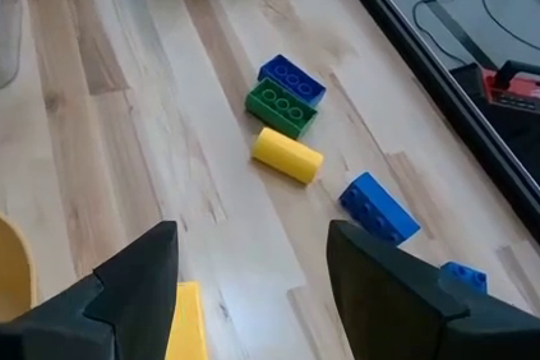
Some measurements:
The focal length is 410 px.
Along the line the hand is pointing, how far ahead of the fingertips does the yellow cylinder lie? around 255 mm
Before approaching the loose yellow brick, how far must I move horizontally and vertically to be lined up? left: 28 mm and down: 143 mm
Looking at the image, does the yellow cylinder sit to the right of the end effector? (Y/N) Y
how far do I still have to push forward to be even with the loose yellow brick around 128 mm
